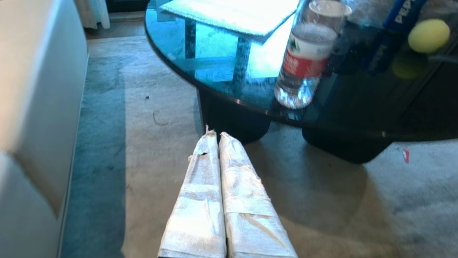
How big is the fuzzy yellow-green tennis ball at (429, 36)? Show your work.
Real span ≈ 6.8 cm
Edge pixels: (419, 23), (438, 48)
Span in the image = √((438 - 419)² + (48 - 23)²) = 31 px
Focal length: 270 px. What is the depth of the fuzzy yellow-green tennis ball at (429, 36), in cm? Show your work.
Depth = focal length × real span / span in the image = 270 × 6.8 / 31 = 59.2 cm
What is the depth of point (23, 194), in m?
0.458
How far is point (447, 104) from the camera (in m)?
0.494
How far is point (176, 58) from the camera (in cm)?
57.6
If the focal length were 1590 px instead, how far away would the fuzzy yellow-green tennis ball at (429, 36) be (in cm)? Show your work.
Depth = focal length × real span / span in the image = 1590 × 6.8 / 31 = 348.8 cm
